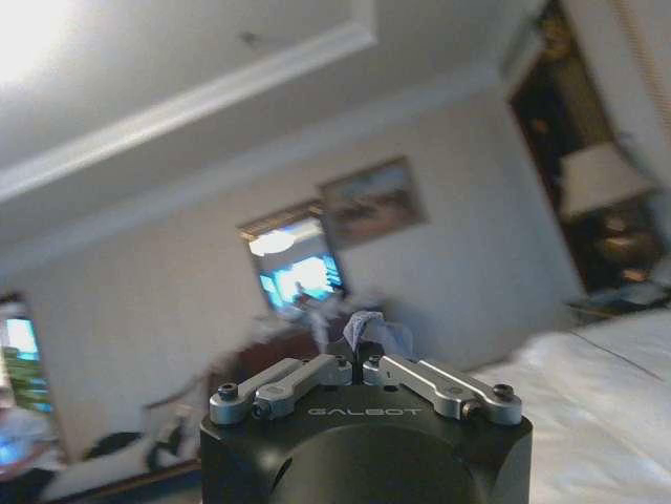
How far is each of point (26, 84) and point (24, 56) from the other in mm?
223

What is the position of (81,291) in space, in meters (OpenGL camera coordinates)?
(-2.404, -0.348, -3.934)

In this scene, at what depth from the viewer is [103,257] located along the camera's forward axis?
12.829ft

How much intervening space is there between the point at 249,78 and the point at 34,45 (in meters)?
1.17

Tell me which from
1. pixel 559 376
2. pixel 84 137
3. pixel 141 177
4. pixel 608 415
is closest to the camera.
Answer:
pixel 608 415

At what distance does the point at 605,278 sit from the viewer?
121.35 inches

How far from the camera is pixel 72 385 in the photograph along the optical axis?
3907 millimetres

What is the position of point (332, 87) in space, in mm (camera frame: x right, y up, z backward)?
(19, 1250, -3056)

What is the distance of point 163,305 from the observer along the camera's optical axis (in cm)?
380.7

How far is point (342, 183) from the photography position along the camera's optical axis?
3621 mm

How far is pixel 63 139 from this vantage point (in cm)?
272.1

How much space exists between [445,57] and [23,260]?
4341 mm

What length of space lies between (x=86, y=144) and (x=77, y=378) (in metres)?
2.35

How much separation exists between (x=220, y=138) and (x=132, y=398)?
8.317ft

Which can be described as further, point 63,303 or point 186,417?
point 63,303

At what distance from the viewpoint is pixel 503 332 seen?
3373 millimetres

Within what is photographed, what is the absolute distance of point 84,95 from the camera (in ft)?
7.80

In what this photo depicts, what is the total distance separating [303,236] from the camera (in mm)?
3609

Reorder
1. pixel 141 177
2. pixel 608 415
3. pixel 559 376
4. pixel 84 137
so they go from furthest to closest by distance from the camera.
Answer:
pixel 141 177
pixel 84 137
pixel 559 376
pixel 608 415

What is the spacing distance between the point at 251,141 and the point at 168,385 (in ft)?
7.66

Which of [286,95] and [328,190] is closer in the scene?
[286,95]

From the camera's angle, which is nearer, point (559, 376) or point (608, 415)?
point (608, 415)

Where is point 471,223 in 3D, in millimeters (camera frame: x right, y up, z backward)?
(1188, 271, -3458)
